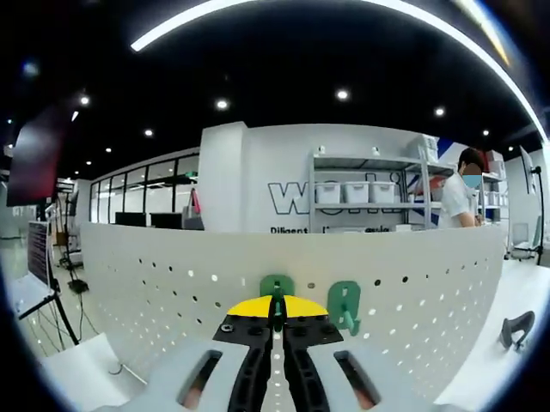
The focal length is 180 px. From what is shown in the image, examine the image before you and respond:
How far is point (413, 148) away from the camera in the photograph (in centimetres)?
204.5

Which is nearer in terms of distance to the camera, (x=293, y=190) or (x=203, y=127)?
(x=293, y=190)

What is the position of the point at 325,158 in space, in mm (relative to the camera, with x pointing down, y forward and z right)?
(-618, 1965, 537)

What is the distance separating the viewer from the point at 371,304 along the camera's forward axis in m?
0.114

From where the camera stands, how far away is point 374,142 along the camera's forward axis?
242.1 cm

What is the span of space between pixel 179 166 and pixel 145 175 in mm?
1183

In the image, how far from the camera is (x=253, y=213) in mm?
2661

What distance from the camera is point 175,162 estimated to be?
3413 mm

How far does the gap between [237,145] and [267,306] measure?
8.760ft

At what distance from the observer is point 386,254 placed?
0.114 meters

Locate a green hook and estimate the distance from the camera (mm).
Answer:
[276,286], 125 mm

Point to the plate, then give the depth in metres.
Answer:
(155, 282), 0.150 metres

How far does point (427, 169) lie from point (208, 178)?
10.025 ft

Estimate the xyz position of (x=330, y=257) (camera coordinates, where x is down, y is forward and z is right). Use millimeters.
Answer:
(32, 121, 37)

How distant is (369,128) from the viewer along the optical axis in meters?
2.444

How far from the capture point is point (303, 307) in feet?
0.294

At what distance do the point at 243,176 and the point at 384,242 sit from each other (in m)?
2.597

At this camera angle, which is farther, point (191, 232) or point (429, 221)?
point (429, 221)

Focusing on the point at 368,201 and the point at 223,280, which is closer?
the point at 223,280
